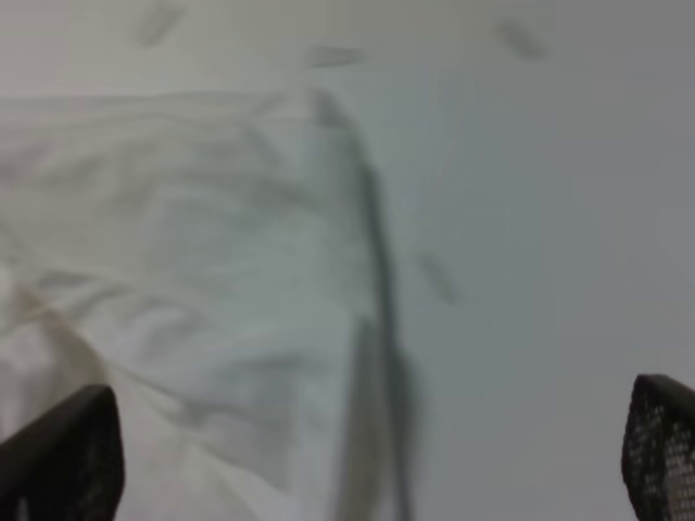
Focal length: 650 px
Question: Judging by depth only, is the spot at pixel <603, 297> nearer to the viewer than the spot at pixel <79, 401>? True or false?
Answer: false

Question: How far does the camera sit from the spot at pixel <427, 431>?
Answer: about 32.0 centimetres

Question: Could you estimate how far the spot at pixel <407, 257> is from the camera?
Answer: about 34.3 centimetres

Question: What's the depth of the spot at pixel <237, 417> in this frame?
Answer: about 32.1 centimetres

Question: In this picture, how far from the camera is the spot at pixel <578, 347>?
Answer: about 32.8 centimetres

